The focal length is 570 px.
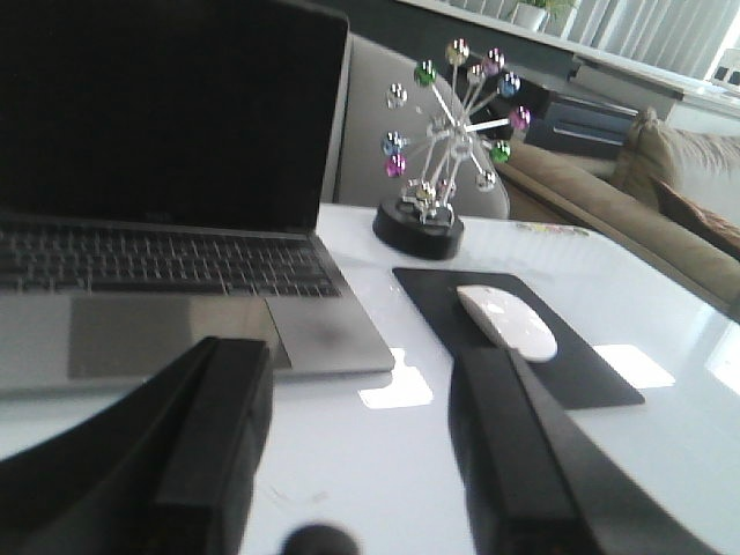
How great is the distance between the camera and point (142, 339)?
378 millimetres

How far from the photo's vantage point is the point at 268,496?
0.31 m

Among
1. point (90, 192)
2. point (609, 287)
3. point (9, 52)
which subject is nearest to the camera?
point (9, 52)

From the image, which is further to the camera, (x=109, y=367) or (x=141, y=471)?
(x=109, y=367)

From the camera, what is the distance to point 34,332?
1.170 ft

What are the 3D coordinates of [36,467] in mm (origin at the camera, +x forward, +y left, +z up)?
(69, 40, -26)

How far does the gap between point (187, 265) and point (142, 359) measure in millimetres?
122

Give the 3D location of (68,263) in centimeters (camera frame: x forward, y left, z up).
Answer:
(42.9, 22.7, -0.8)

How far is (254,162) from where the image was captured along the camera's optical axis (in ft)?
1.77

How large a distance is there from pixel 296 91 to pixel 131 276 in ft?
0.74

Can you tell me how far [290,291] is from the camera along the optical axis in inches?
18.79

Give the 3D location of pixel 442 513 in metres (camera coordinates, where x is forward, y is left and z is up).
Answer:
(0.329, -0.041, -0.151)

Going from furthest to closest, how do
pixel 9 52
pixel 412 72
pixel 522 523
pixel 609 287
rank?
1. pixel 412 72
2. pixel 609 287
3. pixel 9 52
4. pixel 522 523

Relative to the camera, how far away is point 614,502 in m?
0.07

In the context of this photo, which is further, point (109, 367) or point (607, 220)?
point (607, 220)

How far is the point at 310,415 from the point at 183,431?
294mm

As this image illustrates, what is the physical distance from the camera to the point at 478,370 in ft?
0.34

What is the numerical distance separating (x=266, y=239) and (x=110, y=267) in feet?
0.49

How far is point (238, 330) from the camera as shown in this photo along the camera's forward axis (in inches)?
16.29

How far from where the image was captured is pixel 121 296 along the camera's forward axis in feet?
1.35

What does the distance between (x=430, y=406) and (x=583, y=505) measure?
1.147ft

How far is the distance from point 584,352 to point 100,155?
469mm

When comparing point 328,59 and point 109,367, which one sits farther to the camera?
point 328,59
